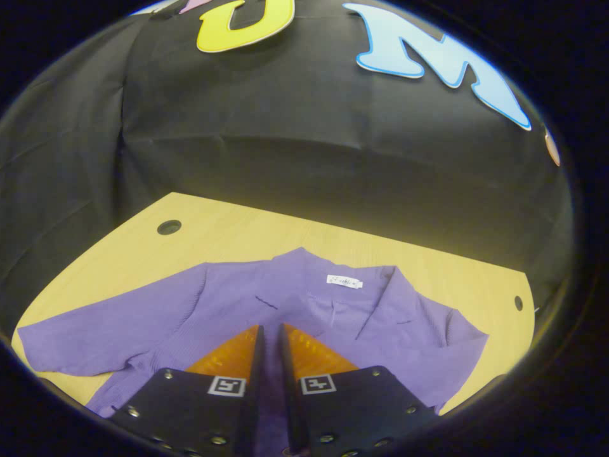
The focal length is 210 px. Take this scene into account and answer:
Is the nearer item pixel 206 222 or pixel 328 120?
pixel 328 120

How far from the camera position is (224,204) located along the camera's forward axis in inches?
17.47

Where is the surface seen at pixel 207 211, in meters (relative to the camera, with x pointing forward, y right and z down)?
(0.415, -0.213, -0.044)

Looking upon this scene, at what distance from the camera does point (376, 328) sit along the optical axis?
0.20m

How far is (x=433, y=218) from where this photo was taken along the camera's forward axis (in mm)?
335

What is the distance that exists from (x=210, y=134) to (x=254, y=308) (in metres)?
0.40

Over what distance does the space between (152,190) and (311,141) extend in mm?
528

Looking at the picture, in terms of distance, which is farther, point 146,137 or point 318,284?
point 146,137

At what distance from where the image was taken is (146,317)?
175 millimetres

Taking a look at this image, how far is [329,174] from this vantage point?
13.97 inches

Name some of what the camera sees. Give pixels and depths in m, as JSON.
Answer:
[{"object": "purple garment", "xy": [219, 304], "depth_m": 0.221}, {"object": "wooden table", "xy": [245, 235], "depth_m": 0.356}]

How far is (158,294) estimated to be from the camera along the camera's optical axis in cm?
21.0

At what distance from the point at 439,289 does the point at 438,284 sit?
0.42 inches

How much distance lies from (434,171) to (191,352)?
17.73 inches

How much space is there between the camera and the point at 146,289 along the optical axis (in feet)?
0.69

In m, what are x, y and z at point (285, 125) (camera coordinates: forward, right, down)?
(0.323, -0.026, -0.211)

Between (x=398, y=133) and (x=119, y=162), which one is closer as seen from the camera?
(x=398, y=133)

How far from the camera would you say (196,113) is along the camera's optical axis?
345 millimetres
